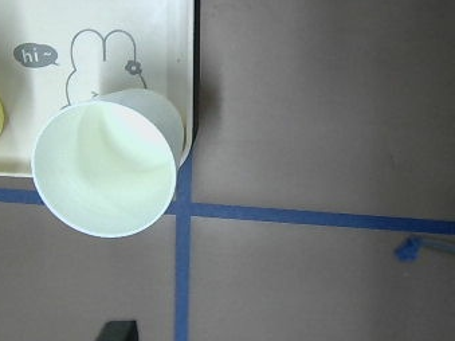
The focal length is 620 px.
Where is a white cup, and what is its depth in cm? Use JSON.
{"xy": [105, 153], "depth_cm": 41.2}
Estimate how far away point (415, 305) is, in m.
0.438
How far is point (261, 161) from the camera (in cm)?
41.5
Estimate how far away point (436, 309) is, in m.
0.439
